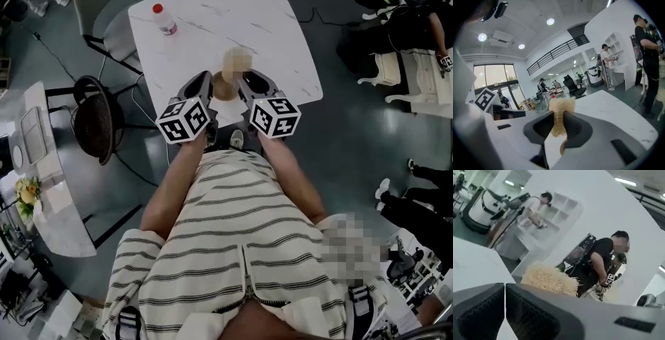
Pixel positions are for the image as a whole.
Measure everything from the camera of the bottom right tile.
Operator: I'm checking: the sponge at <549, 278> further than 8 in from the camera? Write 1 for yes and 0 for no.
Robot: 0
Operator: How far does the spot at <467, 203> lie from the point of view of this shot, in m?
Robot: ~2.250 m
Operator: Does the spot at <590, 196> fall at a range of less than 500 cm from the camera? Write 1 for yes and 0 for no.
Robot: 1
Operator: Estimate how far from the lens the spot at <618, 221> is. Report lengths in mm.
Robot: ~2263 mm
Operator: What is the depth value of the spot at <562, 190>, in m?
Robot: ~2.825 m
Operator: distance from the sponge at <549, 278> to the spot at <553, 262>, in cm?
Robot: ~235.7 cm
